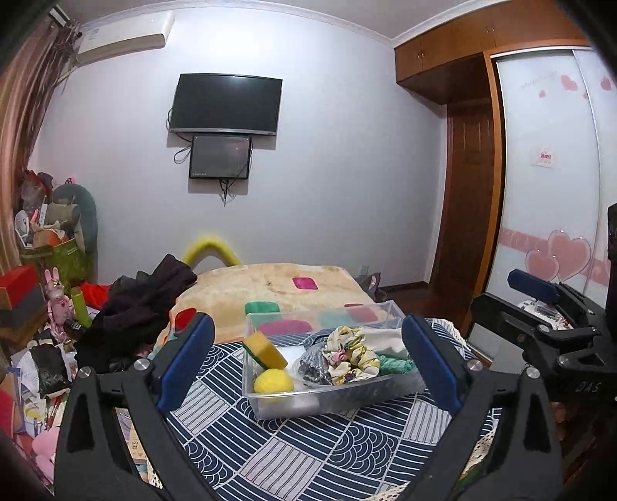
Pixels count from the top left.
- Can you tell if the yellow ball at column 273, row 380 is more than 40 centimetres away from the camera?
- No
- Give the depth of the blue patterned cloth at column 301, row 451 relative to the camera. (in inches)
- Approximately 8.1 inches
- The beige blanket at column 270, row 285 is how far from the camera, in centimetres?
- Approximately 84.7 centimetres
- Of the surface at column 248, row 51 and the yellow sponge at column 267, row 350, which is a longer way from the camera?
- The surface at column 248, row 51
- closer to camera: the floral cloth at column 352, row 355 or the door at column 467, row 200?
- The floral cloth
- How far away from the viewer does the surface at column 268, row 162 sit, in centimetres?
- Approximately 154.8 centimetres
